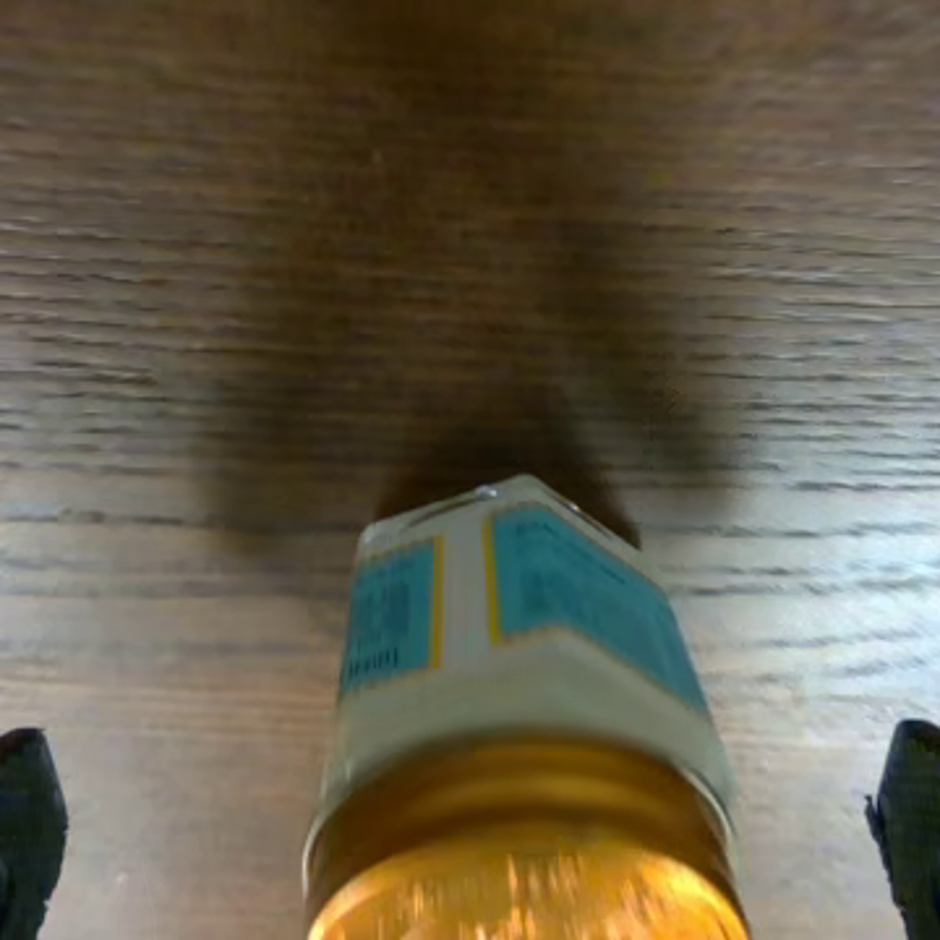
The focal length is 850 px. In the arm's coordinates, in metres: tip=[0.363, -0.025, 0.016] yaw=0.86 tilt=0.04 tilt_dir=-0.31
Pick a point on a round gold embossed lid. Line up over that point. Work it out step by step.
Round gold embossed lid: pixel (518, 836)
Going straight down, the gripper lands at: (469, 625)
Gap right in the picture ≈ 0.003 m
Gap up in the picture ≈ 0.021 m (as if seen from straight overhead; perspective puts the point's pixel below the landing spot)
Picture right, in the arm's axes = (cos(yaw), sin(yaw)) = (cos(0.86), sin(0.86)) = (0.652, 0.758)
Picture up, in the arm's axes = (-sin(yaw), cos(yaw)) = (-0.758, 0.652)
Move = gap right × picture right + gap up × picture up = 0.003 × (0.652, 0.758) + 0.021 × (-0.758, 0.652) = (-0.014, 0.016) m
New position = tip + move = (0.363, -0.025) + (-0.014, 0.016) = (0.349, -0.009) m
Length of the move = √((-0.014)² + 0.016²) = 0.021 m
Lined up to begin with (within 0.02 m)? 0.021 ≥ 0.02, so no
